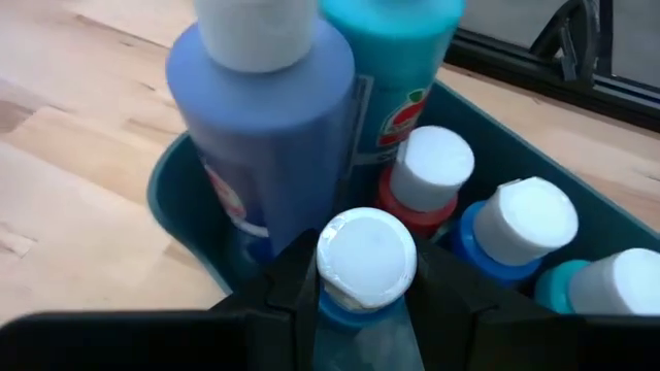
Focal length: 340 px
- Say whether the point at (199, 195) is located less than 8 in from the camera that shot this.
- yes
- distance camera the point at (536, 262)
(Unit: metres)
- 0.126 m
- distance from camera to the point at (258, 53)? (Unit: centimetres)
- 7.2 cm
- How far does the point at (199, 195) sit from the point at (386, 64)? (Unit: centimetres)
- 10.5 cm
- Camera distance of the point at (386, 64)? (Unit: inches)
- 4.1 in
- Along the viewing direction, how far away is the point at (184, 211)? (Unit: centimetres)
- 14.7 cm
